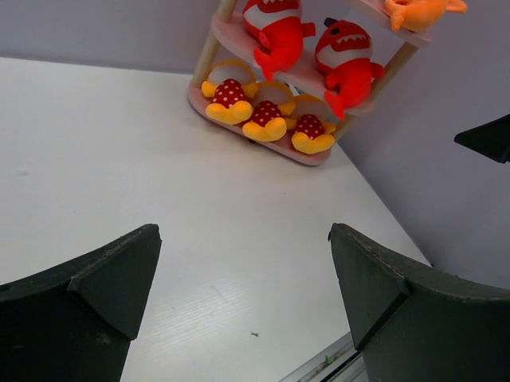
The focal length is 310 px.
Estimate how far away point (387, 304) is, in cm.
8.7
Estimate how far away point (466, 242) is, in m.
0.75
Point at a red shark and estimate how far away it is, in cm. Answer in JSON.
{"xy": [272, 20], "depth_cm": 57.3}
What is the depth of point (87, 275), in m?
0.09
